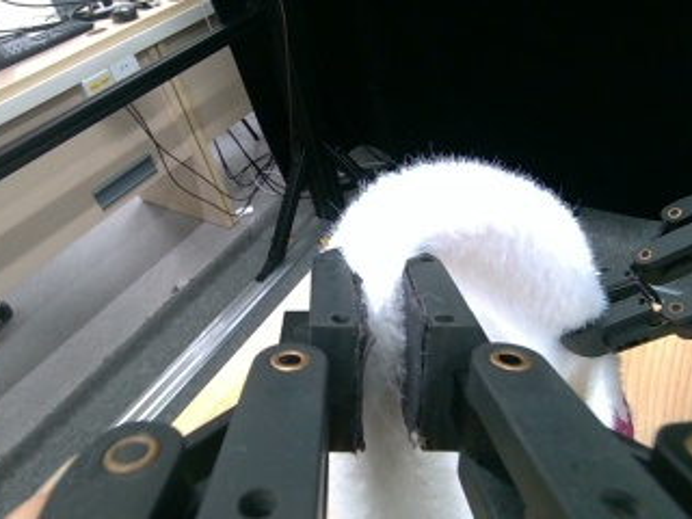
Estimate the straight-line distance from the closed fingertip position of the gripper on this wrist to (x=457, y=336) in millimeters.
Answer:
37

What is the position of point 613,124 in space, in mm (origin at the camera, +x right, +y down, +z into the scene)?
(632, -321, 1134)

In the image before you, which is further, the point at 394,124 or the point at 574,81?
the point at 394,124

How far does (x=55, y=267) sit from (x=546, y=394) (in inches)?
78.56

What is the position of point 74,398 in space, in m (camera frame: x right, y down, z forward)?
(-0.750, 0.385, 1.250)

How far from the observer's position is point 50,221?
1.188 meters

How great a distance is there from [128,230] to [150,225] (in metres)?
0.095

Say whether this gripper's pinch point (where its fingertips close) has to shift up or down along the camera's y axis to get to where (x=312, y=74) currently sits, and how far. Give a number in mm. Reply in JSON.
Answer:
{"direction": "up", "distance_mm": 518}

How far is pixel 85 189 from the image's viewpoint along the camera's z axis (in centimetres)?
123.8

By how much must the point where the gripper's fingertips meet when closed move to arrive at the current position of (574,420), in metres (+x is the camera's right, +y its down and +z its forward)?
(0.023, 0.013, -0.054)

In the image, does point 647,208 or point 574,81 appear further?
point 647,208

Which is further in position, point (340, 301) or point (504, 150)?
point (504, 150)

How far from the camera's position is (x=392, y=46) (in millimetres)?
1322

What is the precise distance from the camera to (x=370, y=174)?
1.724 metres

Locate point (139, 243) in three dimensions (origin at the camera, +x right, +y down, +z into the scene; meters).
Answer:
(-0.779, -0.062, 1.724)

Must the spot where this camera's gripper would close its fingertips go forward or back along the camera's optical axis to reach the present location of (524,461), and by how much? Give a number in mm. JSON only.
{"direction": "back", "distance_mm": 58}

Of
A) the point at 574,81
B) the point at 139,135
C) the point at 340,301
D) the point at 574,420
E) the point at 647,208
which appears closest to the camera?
the point at 574,420

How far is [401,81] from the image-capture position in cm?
138.7

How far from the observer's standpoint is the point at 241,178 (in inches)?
74.45

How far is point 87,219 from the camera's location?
1266 mm

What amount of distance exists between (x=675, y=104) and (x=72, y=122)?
1243mm

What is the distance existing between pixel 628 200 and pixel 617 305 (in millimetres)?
1218

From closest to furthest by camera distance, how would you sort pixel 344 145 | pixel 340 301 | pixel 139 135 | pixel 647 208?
pixel 340 301
pixel 647 208
pixel 139 135
pixel 344 145

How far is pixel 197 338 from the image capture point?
52.51 inches

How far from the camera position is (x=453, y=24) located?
3.875 ft

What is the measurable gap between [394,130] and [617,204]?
0.677 meters

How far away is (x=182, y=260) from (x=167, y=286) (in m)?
0.119
